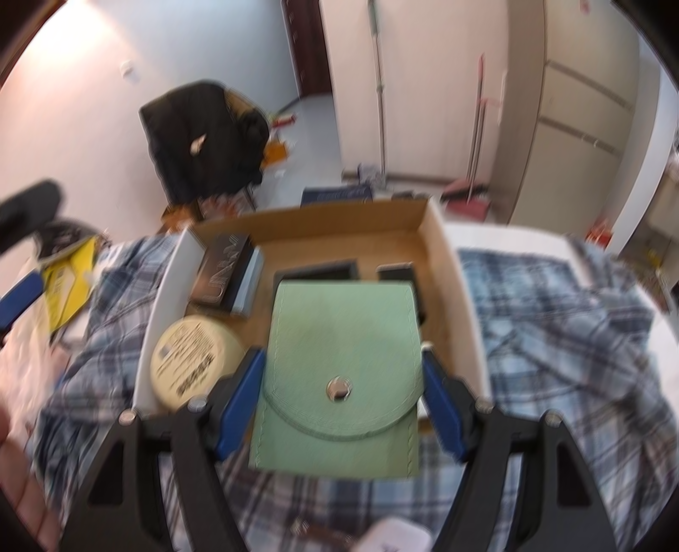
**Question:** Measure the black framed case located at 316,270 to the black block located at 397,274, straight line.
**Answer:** 6.4 centimetres

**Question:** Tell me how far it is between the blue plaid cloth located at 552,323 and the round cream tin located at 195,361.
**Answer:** 27.5 centimetres

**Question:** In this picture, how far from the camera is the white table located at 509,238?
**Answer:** 24.2 centimetres

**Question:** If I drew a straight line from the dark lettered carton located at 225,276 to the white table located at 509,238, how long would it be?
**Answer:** 28.6 centimetres

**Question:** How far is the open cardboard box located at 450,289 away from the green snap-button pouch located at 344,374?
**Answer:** 11.4 centimetres

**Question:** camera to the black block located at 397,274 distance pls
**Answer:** 18.4 centimetres

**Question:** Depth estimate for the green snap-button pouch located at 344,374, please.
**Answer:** 10.5 centimetres

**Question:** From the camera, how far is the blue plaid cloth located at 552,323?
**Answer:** 16.7 centimetres

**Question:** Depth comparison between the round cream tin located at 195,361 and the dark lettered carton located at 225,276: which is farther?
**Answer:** The dark lettered carton

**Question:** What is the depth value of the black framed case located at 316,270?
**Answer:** 20.8 centimetres

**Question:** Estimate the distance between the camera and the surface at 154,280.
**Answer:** 24.0 centimetres

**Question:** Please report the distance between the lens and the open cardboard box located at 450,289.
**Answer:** 18.0 centimetres

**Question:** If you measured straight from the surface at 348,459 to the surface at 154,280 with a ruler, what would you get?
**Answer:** 27.0 centimetres

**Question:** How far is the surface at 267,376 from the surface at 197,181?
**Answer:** 137.8 centimetres

